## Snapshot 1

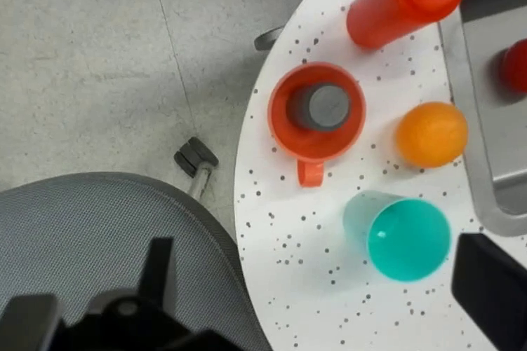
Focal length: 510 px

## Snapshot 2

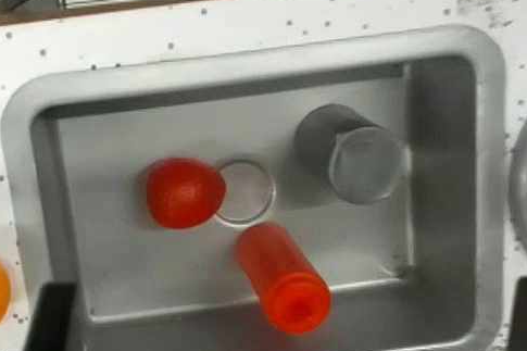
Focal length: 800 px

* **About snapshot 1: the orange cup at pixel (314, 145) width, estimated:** 0.058 m
